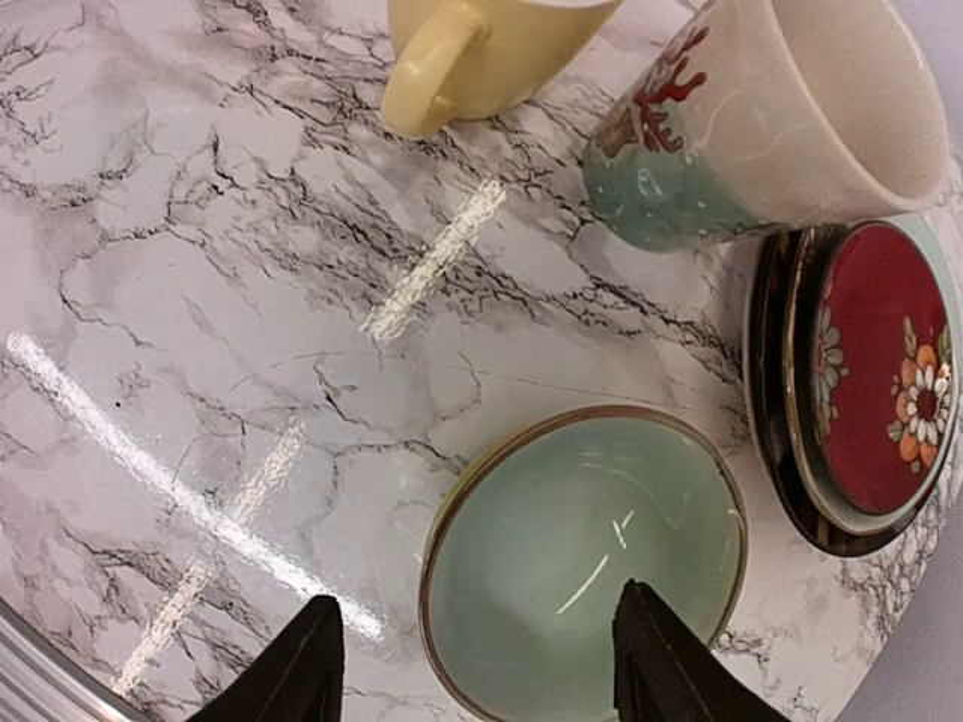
Which side of the patterned mug at (793, 113), right or left, should a spoon go if it must sit between the patterned mug at (793, 113) and the yellow mug at (489, 48) in the picture?
left

If you cropped inward from the right edge of this photo, which would be cut off first, the patterned mug at (793, 113) or the yellow mug at (489, 48)?
the patterned mug

